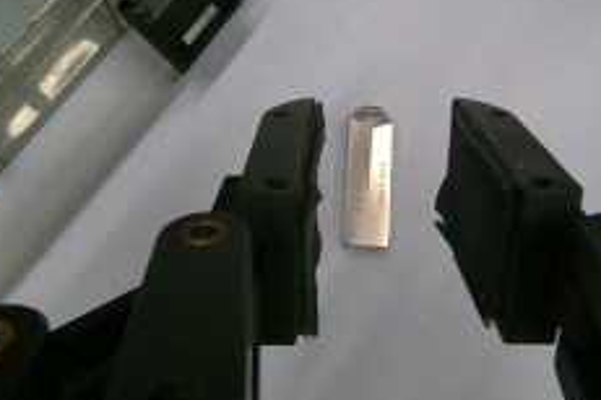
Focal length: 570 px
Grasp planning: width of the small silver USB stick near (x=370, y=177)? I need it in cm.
Best guess: 1.2 cm.
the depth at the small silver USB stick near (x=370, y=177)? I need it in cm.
15.6 cm.
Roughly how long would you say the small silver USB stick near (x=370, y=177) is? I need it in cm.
Somewhere around 3.9 cm.
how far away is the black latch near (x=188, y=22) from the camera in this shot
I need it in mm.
Around 145 mm.
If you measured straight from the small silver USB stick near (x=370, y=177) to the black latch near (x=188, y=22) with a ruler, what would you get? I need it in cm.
Roughly 6.3 cm.
